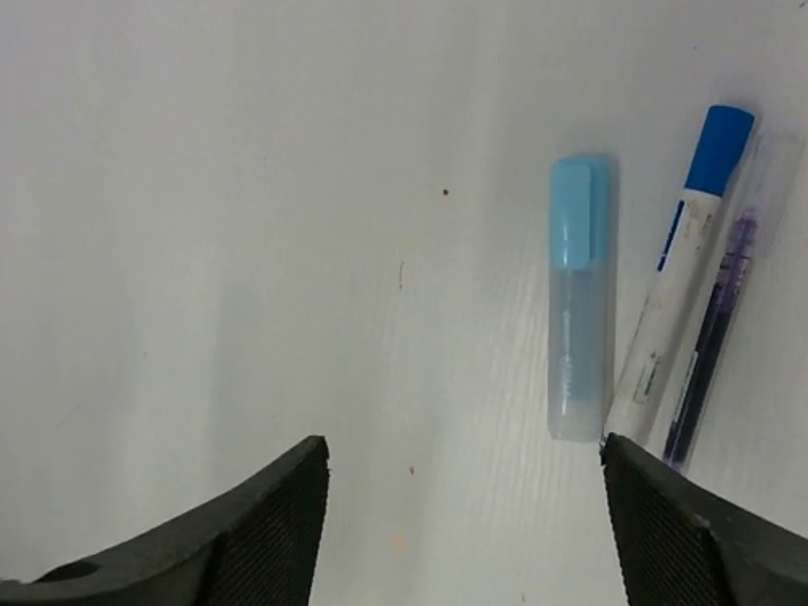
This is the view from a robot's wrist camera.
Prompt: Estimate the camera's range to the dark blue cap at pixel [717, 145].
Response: Roughly 22.7 cm.

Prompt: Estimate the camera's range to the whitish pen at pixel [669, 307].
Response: Roughly 24.3 cm.

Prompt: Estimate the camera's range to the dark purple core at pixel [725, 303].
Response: Roughly 23.8 cm.

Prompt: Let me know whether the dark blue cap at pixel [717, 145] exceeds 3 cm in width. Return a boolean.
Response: False

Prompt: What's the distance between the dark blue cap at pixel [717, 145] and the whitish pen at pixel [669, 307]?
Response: Roughly 6.1 cm.

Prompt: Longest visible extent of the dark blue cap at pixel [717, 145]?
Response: Roughly 3.1 cm.

